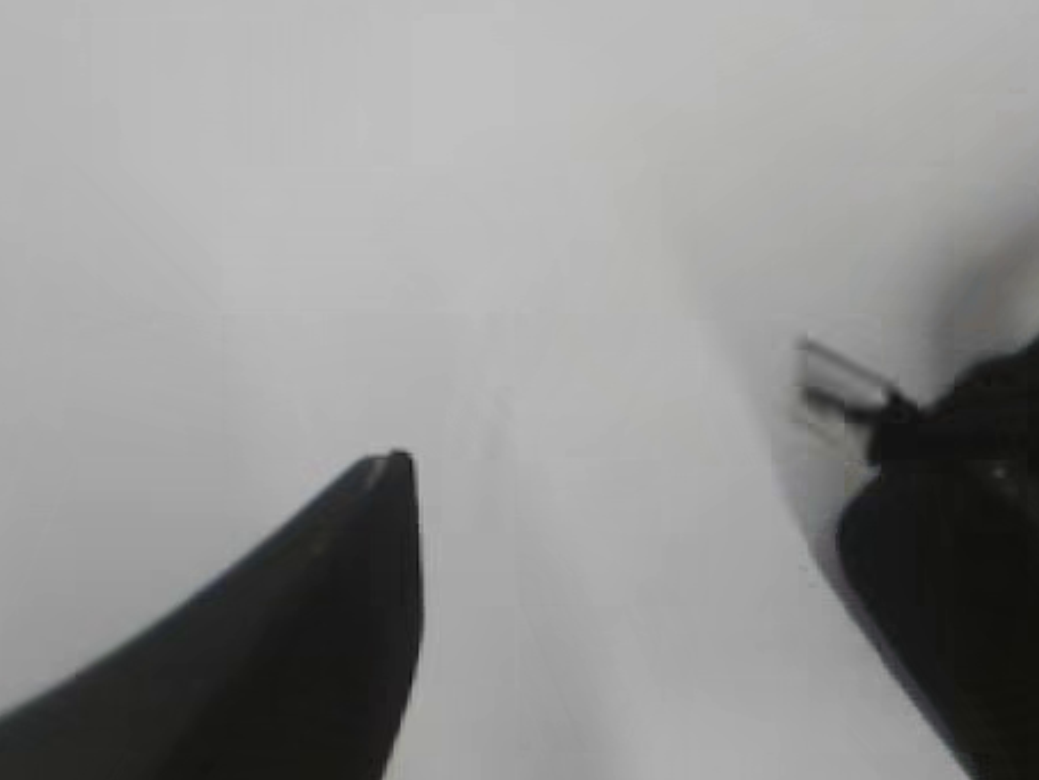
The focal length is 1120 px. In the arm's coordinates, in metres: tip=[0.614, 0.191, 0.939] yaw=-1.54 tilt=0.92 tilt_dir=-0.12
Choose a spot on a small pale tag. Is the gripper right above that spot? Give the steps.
Small pale tag: at (838, 383)
Where the gripper would land: (528, 758)
Offset right in the image: about 0.083 m
Offset up in the image: about 0.103 m
Image right, in the arm's axes = (cos(yaw), sin(yaw)) = (cos(-1.54), sin(-1.54)) = (0.031, -1.000)
Image up, in the arm's axes = (-sin(yaw), cos(yaw)) = (1.000, 0.031)
Move = offset right * image right + offset up * image up = 0.083 * (0.031, -1.000) + 0.103 * (1.000, 0.031) = (0.106, -0.080) m
Target = tip + move = (0.614, 0.191) + (0.106, -0.080) = (0.720, 0.111) m
Distance to move = sqrt(0.106^2 + (-0.080)^2) = 0.133 m
Lined up (within 0.02 m)? 0.133 >= 0.02, so no
